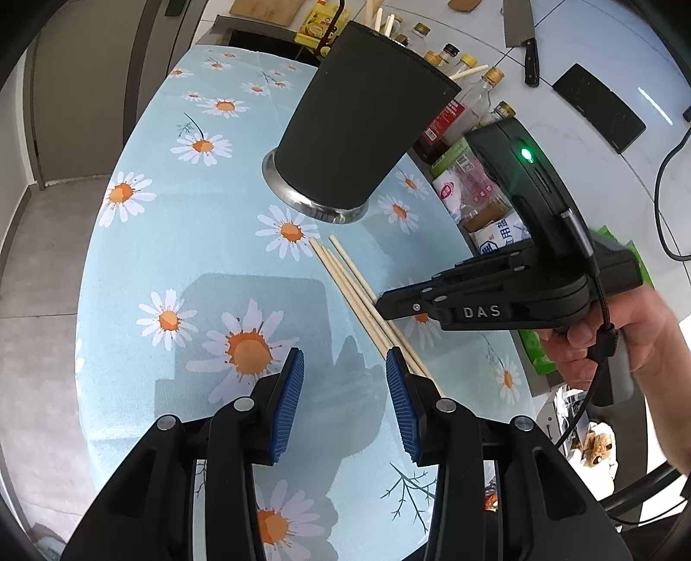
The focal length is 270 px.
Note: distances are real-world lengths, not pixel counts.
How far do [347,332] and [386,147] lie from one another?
0.14 m

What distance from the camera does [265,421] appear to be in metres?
0.07

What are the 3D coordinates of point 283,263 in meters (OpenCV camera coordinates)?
(-0.046, -0.019, 0.191)

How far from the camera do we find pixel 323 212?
230 millimetres

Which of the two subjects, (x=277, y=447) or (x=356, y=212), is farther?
(x=356, y=212)

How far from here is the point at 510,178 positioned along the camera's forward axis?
10.0 centimetres

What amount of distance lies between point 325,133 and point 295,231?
0.08 meters

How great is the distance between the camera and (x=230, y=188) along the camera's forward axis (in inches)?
7.82

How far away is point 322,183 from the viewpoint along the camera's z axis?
0.21 meters

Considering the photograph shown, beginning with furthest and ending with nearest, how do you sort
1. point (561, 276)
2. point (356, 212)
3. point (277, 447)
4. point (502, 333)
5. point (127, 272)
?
point (502, 333), point (356, 212), point (127, 272), point (561, 276), point (277, 447)

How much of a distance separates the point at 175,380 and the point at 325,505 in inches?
4.40

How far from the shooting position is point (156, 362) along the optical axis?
0.12 meters

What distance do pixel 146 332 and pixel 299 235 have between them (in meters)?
0.14

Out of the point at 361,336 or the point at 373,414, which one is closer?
the point at 373,414

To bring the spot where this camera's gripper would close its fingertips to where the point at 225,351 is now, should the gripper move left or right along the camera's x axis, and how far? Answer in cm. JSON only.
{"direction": "left", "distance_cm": 7.0}

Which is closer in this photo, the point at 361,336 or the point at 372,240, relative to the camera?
the point at 361,336

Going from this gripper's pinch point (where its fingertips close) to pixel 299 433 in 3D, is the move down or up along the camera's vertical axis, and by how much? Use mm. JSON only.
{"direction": "down", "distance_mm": 49}

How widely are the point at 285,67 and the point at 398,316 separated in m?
0.61

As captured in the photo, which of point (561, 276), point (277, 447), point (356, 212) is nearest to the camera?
point (277, 447)

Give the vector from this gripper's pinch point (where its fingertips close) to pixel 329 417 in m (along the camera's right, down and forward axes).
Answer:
(-0.011, 0.044, 0.021)

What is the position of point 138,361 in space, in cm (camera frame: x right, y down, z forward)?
(-11.4, 4.0, 10.9)

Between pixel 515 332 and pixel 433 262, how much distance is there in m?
0.18

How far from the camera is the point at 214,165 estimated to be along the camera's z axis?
0.663 ft

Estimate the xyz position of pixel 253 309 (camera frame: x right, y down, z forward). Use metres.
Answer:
(-0.059, 0.013, 0.162)

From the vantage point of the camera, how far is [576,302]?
8.8 centimetres

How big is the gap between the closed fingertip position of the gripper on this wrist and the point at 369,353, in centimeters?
6.3

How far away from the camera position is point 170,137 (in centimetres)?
19.0
